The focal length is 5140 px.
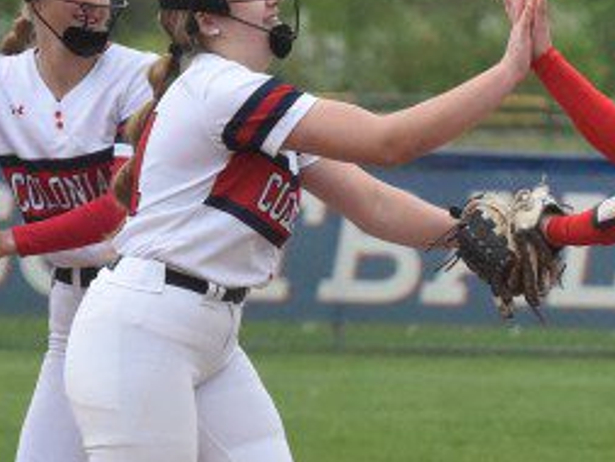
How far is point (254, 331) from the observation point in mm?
33670

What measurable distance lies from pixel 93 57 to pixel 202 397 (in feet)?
7.44

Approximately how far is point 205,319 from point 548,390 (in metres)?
20.4

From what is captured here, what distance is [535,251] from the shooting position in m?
10.8

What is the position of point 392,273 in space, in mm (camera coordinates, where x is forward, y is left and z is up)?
(33218, -550, -275)

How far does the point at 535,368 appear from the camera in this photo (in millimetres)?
33056

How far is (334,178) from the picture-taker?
36.7ft

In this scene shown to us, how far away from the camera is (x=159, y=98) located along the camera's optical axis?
10.8 metres

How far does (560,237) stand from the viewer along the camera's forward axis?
10.8 meters

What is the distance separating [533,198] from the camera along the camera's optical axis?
11.0 meters

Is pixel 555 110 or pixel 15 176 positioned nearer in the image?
pixel 15 176

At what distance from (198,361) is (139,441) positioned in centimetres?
30

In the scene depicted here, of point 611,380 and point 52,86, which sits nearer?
point 52,86

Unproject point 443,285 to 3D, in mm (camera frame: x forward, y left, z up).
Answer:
(33364, -884, -355)

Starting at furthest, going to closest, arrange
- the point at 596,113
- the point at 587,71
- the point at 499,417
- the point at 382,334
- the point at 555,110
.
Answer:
the point at 587,71, the point at 555,110, the point at 382,334, the point at 499,417, the point at 596,113

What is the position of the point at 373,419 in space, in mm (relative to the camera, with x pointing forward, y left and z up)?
(27843, -356, -1021)

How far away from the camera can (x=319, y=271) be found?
3329cm

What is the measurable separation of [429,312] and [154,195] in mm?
23037

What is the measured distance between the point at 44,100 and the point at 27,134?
0.32ft

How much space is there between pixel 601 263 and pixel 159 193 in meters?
22.5

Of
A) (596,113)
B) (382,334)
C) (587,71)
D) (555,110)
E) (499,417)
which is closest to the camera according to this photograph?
(596,113)

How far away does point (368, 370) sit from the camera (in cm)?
3236
